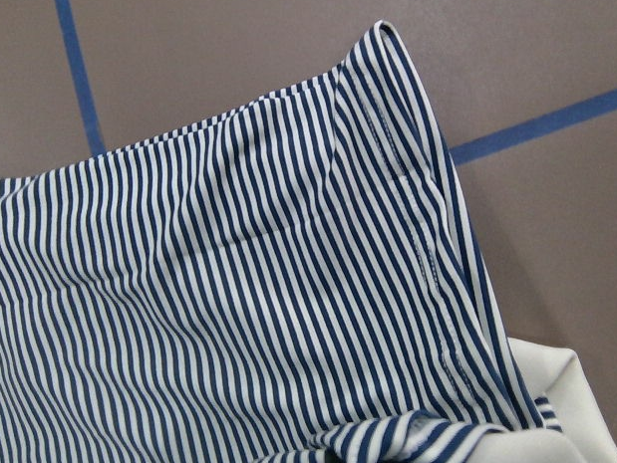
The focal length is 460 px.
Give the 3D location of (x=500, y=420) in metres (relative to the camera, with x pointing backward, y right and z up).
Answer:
(-0.208, 0.087, -0.086)

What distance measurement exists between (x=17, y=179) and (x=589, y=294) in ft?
1.060

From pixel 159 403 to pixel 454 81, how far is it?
9.16 inches

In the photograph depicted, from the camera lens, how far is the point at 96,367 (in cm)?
25.8

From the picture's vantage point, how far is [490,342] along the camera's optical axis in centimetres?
21.1

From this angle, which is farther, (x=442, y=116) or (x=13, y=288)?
(x=13, y=288)

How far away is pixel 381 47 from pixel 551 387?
7.21 inches

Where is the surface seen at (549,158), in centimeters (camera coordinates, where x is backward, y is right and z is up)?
(-22.7, 12.0, 3.6)

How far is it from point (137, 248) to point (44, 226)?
63 mm

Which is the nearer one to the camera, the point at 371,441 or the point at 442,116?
the point at 371,441

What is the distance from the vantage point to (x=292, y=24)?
0.262m

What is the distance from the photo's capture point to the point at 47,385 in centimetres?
26.3

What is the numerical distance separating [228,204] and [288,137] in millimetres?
48

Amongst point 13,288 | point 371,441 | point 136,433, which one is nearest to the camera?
point 371,441

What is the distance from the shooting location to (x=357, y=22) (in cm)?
25.6

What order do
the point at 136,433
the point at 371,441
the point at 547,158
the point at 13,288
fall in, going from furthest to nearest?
the point at 13,288 > the point at 136,433 > the point at 547,158 > the point at 371,441

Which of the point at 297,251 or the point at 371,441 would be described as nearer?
the point at 371,441

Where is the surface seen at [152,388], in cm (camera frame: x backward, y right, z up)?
(-24.9, -8.4, -8.5)

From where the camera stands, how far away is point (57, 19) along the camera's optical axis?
0.296 m

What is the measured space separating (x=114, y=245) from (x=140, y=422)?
0.098m

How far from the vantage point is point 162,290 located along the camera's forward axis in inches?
9.85

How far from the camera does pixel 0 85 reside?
298 mm

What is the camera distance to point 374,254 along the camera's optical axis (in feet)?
0.751
